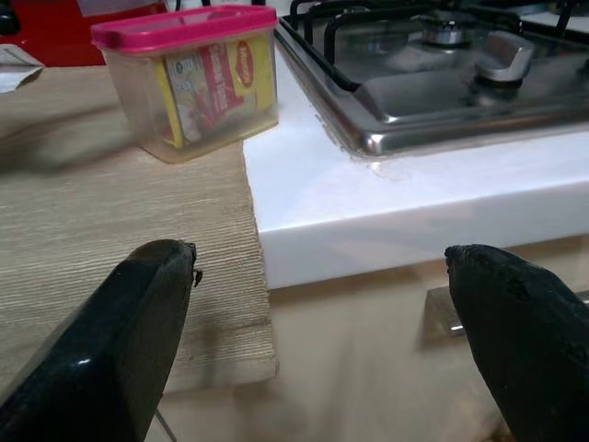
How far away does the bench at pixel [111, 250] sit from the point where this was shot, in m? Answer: 0.147 m
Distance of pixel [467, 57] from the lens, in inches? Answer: 12.4 in
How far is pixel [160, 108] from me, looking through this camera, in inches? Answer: 7.3 in
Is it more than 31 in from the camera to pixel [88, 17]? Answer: nope
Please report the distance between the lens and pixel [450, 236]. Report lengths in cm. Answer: 17.3 cm
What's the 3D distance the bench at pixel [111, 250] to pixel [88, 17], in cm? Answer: 36.7 cm
